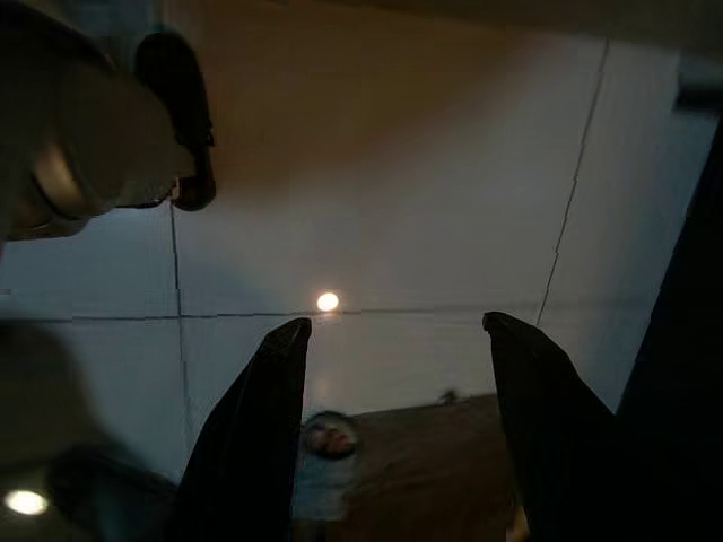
* **camera range to the point at 645,348 (cm):** 85
* **more distant: the point at 694,174 or the point at 46,172:** point at 694,174
* **the point at 165,332 depth (cm):** 64
* **measured depth of the point at 332,361 (cm):** 72
* **the point at 393,313 z distance from camera (cm):** 71
* **Euclidean distance the point at 46,172 to the point at 393,313 (cm):** 56
* **the point at 402,439 depth value (cm):** 81
